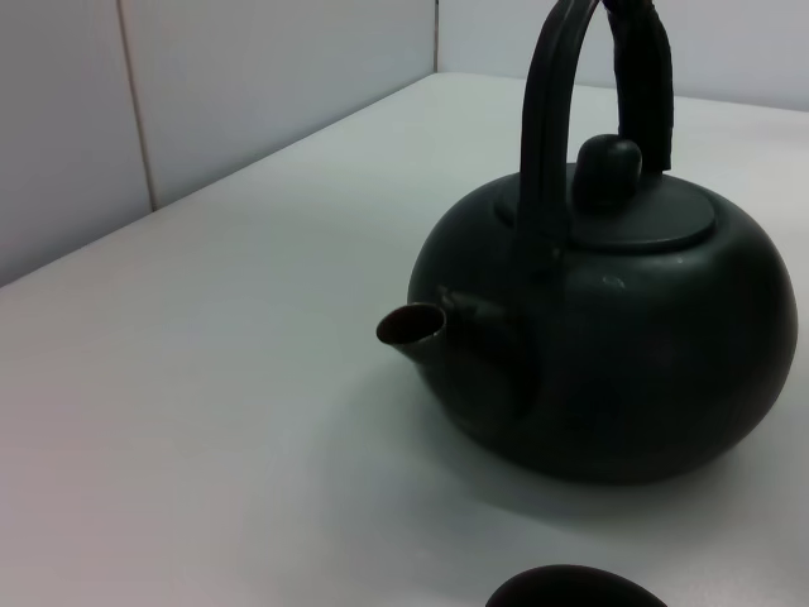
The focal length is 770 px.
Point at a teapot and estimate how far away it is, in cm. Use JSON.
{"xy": [606, 329], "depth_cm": 22.7}
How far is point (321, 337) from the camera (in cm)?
35.5
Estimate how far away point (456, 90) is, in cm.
72.7
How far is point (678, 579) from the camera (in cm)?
23.5
